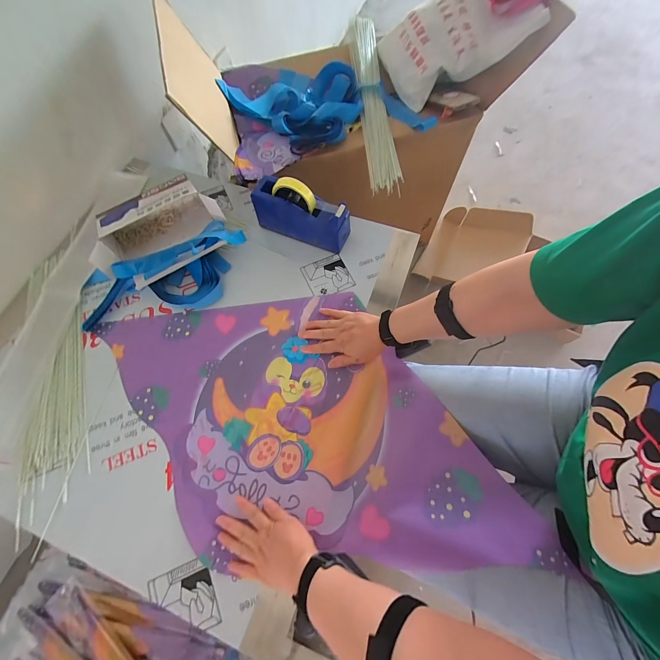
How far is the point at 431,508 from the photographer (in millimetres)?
434

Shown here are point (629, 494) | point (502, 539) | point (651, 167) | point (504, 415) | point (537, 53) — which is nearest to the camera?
point (629, 494)

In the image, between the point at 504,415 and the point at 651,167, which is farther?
the point at 651,167

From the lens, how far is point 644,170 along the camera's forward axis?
1.254m

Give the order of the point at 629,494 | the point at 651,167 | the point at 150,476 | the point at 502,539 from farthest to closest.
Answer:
the point at 651,167
the point at 150,476
the point at 502,539
the point at 629,494

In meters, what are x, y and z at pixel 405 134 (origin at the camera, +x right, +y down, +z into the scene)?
(0.179, -0.461, 0.701)

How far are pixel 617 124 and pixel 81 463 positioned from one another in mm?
2222

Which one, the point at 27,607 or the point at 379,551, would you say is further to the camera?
the point at 27,607

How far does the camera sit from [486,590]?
1.249 ft

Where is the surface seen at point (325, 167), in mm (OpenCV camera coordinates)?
(-11, -405, 738)

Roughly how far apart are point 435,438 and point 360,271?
35.4 cm

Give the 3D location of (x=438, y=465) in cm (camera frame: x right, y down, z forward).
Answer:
(16.9, 21.1, 46.2)

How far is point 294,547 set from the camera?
0.415 meters

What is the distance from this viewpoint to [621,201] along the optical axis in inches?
48.73

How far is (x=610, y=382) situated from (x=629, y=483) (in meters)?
0.099

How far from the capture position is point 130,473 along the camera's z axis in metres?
0.509

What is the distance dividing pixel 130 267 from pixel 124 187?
0.955 feet

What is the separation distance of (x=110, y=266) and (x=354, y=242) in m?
0.495

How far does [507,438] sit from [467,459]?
0.067 m

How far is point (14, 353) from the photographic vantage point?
23.98 inches

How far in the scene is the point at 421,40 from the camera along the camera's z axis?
0.686 metres

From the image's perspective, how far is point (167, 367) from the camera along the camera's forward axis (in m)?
0.574

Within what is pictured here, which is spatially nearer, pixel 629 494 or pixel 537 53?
pixel 629 494
